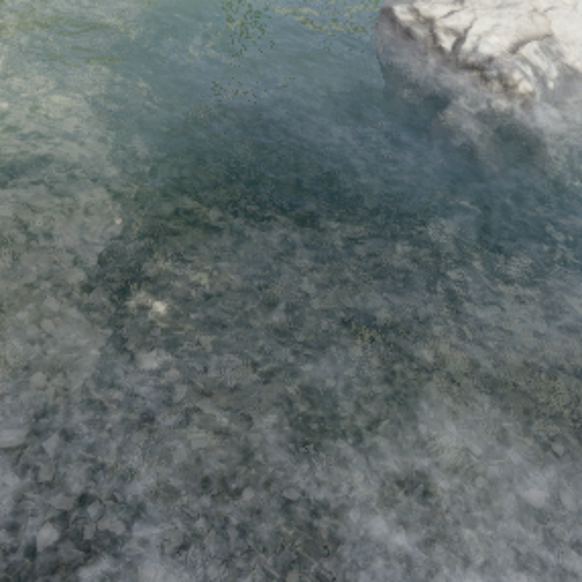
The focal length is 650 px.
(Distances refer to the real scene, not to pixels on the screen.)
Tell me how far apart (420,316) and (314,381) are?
1837 mm

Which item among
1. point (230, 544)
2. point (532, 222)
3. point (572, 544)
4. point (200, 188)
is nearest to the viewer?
point (230, 544)

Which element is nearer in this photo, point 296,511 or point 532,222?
point 296,511

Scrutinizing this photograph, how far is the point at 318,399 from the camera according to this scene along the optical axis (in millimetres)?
7551

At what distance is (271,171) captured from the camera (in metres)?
9.73

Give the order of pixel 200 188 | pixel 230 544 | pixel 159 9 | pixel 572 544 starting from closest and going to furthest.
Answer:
pixel 230 544 < pixel 572 544 < pixel 200 188 < pixel 159 9

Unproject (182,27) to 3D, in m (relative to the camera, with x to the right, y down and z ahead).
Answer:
(-1.99, -4.85, 11.39)

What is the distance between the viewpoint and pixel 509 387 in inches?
323

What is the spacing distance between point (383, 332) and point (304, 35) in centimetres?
678

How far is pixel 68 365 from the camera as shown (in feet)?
23.6

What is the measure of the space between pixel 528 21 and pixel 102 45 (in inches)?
311

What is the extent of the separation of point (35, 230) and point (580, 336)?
733 cm

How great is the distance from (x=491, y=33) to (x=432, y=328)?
5.93 m

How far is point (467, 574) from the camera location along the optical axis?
6.58 m

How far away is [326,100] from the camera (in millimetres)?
11140

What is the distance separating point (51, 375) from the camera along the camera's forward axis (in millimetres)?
7081

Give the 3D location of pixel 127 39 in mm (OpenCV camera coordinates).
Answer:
(-2797, -4332, 10721)

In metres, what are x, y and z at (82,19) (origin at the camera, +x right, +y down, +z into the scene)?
(-3.58, -4.70, 10.76)

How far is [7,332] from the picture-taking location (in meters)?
7.27

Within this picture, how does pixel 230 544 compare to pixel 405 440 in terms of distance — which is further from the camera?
pixel 405 440

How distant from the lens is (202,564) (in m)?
6.23

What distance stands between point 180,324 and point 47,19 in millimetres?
6351
